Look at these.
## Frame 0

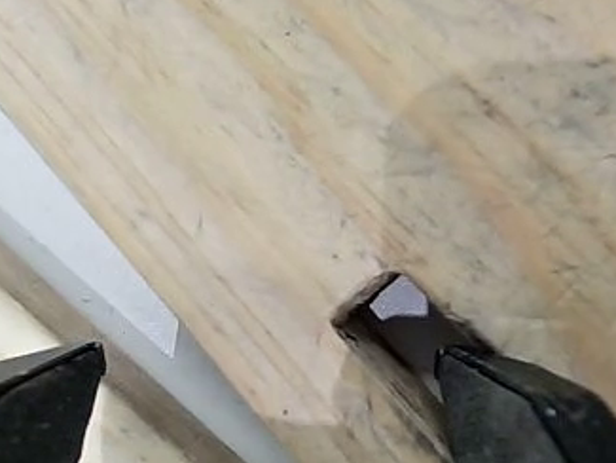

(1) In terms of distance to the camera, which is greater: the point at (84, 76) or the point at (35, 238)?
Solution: point at (35, 238)
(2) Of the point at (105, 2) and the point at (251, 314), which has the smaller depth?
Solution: point at (251, 314)
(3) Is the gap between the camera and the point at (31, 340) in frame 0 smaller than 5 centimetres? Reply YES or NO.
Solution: NO.
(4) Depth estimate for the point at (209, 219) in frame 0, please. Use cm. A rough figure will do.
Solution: 11
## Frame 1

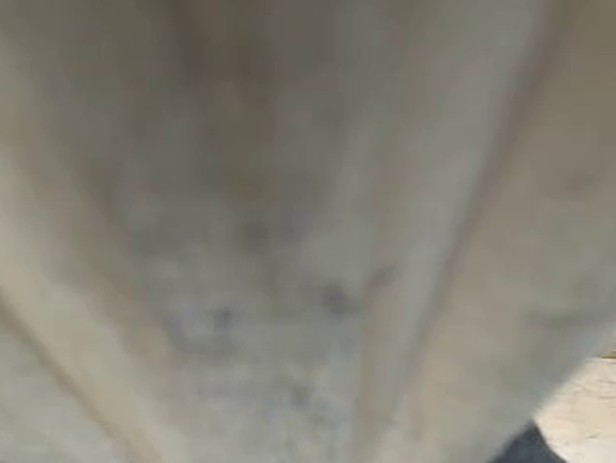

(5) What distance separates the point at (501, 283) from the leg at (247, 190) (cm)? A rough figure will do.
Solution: 2
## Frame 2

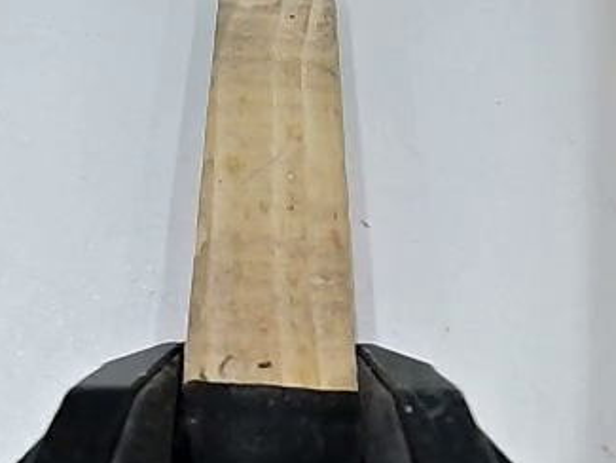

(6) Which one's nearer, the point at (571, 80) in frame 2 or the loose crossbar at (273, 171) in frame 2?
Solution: loose crossbar at (273, 171) in frame 2
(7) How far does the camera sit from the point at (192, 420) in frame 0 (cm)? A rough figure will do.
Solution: 12
